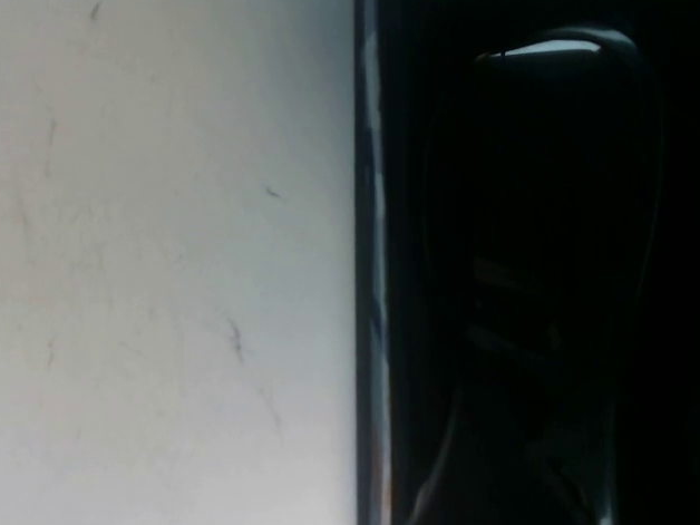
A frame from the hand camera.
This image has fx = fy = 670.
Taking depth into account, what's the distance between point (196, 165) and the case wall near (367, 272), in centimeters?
4 cm
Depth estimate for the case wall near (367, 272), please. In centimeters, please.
15 cm
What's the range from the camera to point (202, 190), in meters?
0.14 m
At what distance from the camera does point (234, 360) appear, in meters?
0.15 m
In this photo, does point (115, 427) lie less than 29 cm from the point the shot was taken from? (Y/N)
Y
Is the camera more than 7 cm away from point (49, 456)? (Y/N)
Y
